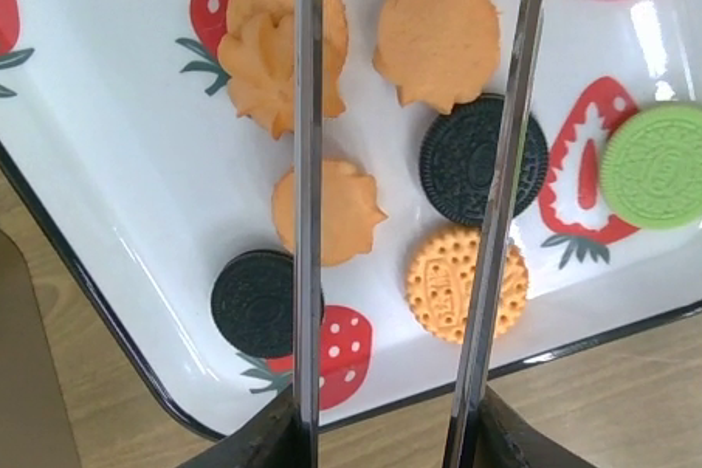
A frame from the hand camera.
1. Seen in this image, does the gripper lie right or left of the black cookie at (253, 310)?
right
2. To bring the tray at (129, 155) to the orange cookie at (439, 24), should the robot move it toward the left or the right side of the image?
right
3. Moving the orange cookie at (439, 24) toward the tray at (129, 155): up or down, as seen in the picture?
down
